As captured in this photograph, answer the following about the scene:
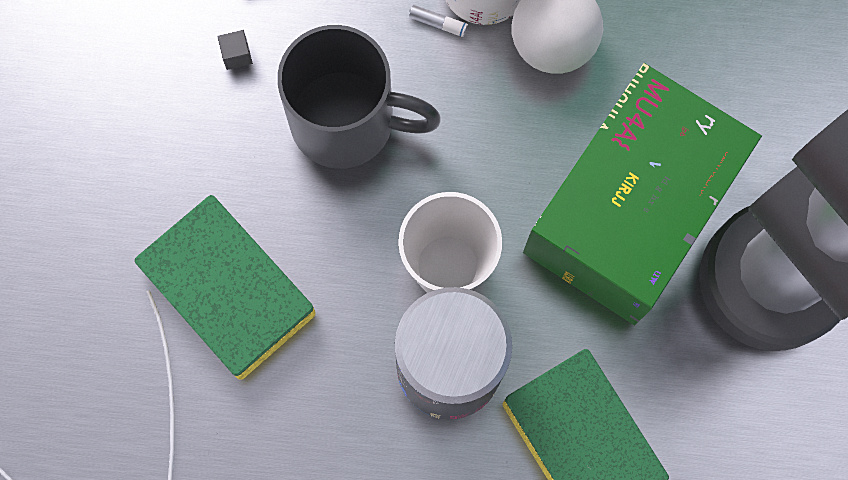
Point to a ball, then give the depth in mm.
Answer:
(557, 33), 890 mm

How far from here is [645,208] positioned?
853 mm

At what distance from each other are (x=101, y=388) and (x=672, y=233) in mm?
412

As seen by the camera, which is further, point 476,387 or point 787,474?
point 787,474

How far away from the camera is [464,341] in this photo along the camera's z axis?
0.790 m

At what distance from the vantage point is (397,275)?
912 mm

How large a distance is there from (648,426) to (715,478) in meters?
0.058

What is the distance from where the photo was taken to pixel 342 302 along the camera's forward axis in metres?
0.907

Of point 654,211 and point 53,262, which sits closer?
point 654,211

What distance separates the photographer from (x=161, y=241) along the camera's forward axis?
88.9cm

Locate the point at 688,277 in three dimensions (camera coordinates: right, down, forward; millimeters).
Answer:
(192, 27, 913)

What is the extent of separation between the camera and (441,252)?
912 mm

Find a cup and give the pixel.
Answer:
(450,241)

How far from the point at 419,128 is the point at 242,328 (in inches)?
7.47

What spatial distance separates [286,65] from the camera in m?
0.866

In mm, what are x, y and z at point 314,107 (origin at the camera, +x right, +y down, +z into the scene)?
(-81, -98, 937)

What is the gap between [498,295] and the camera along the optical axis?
909 millimetres

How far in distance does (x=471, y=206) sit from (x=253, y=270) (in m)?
0.161

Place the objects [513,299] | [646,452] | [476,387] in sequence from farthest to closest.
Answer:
[513,299], [646,452], [476,387]
